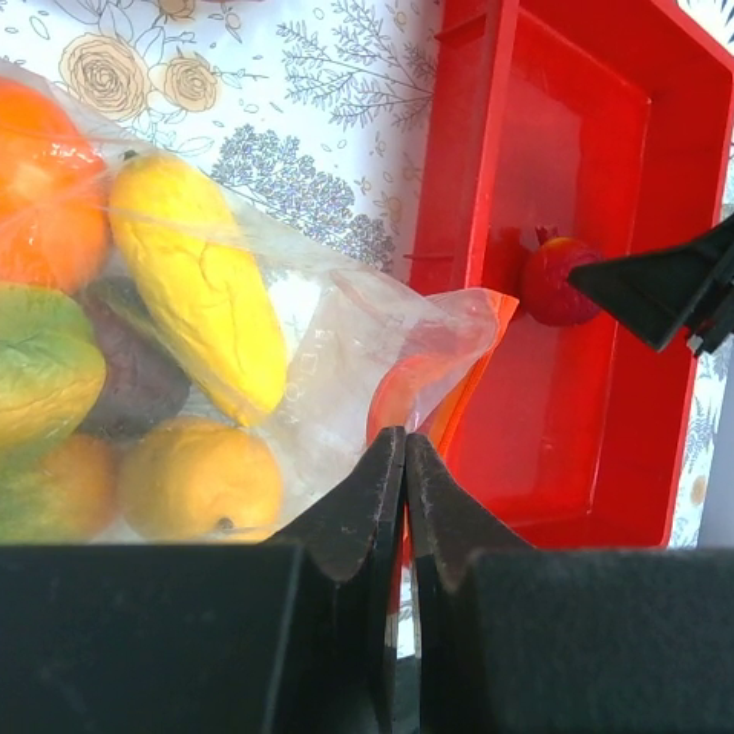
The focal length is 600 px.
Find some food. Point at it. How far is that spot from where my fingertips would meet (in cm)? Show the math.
Where the fingertips would meet: at (403, 446), depth ≈ 14.9 cm
Food: at (17, 180), depth ≈ 20.5 cm
Forward = object depth − fingertip depth = 20.5 − 14.9 = 5.6 cm
Right of the fingertips ≈ -13.4 cm
Down from the fingertips ≈ -8.5 cm
Straight-line distance = √(forward² + right² + down²) = √(5.6² + (-13.4)² + (-8.5)²) = 16.8 cm
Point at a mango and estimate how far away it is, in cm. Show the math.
Position in the image: (173, 226)
Edges: (140, 155), (263, 418)
Span in pixels = √((263 − 140)² + (418 − 155)²) = 290 px
Physical span ≈ 11.6 cm
Distance from the camera = focal length × physical span ÷ span in pixels = 600 × 11.6 ÷ 290 = 24.0 cm
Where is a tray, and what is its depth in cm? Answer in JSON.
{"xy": [583, 114], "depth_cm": 49.9}
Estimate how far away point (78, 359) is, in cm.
20.1
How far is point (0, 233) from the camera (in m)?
0.21
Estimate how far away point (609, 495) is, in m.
0.56
